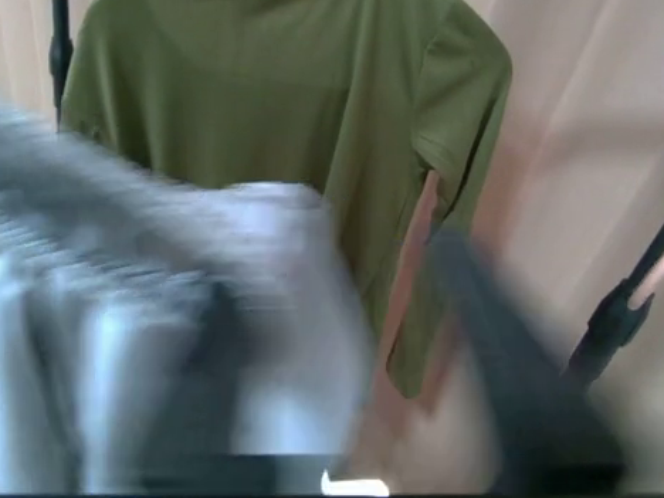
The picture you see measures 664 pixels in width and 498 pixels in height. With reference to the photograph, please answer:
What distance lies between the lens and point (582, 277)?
0.58m

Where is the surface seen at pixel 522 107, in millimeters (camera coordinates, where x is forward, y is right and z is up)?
(511, 210, 156)

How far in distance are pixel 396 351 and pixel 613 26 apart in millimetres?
475

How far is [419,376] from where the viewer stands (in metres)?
0.71

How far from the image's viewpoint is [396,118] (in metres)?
0.48

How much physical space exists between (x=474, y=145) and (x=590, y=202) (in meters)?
0.16

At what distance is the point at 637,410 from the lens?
637 mm

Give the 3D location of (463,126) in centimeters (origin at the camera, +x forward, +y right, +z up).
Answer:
(47.4, 13.4, 12.5)

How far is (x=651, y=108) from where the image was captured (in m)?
0.47

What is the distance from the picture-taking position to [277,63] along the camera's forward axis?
0.44 metres

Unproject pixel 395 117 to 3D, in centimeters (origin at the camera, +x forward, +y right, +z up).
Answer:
(47.5, 6.5, 13.6)

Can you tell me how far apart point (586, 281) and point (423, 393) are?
32.4cm

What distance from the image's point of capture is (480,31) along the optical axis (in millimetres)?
441

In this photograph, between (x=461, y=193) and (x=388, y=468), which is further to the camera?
(x=388, y=468)

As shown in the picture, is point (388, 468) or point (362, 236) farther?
point (388, 468)

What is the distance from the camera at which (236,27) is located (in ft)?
1.35

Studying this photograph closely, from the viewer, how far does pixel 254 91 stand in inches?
17.46

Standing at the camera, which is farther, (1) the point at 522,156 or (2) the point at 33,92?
(2) the point at 33,92

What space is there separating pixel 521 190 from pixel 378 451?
580 mm

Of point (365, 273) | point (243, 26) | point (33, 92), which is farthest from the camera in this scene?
point (33, 92)

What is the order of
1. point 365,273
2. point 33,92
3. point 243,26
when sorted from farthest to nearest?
point 33,92 → point 365,273 → point 243,26

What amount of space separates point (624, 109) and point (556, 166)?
0.276ft

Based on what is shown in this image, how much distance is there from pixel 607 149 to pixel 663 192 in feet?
0.24
